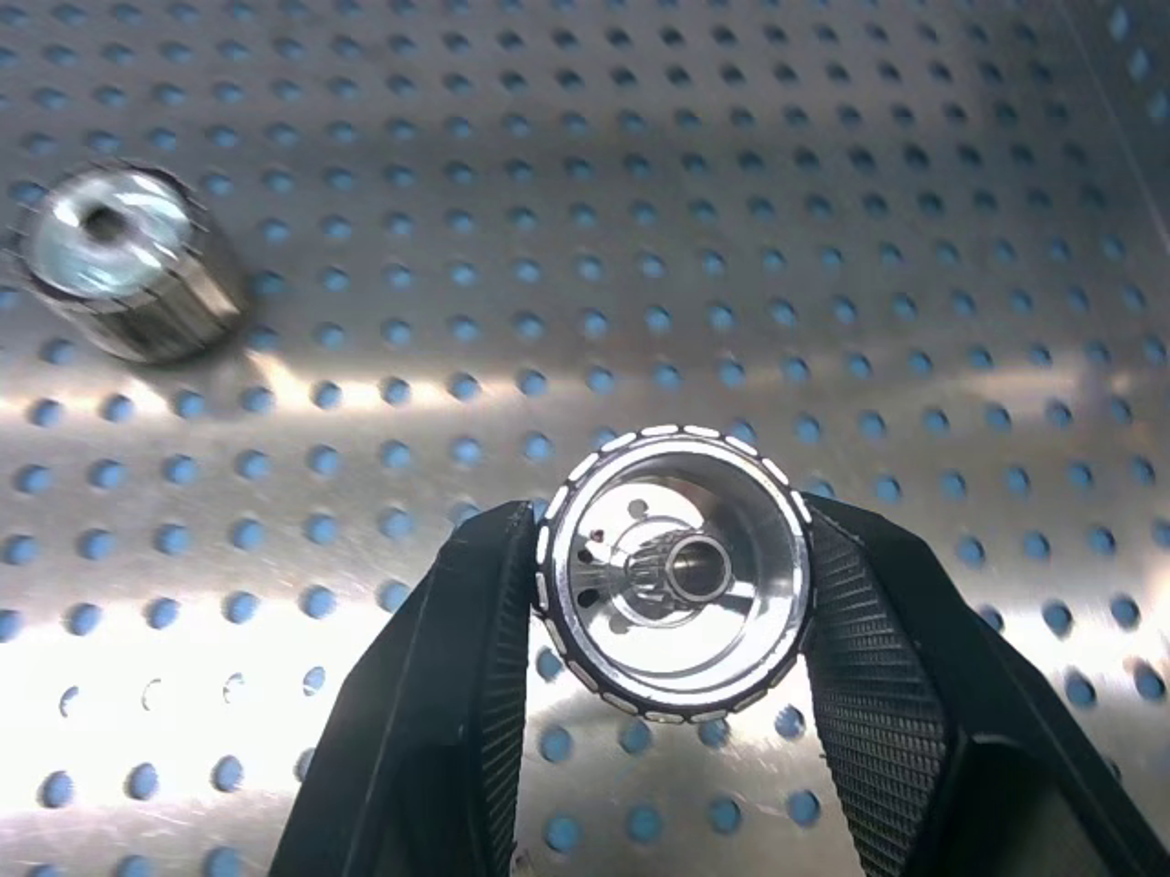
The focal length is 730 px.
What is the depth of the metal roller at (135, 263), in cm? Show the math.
Actual size ≈ 3.9 cm
Endpoints: (71, 318), (202, 207)
Size in the image = √((202 − 71)² + (318 − 207)²) = 172 px
Distance from the camera = focal length × actual size ÷ size in the image = 730 × 3.9 ÷ 172 = 16.6 cm
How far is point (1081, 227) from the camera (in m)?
0.218
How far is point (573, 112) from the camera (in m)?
0.223
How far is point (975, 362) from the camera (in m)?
0.197
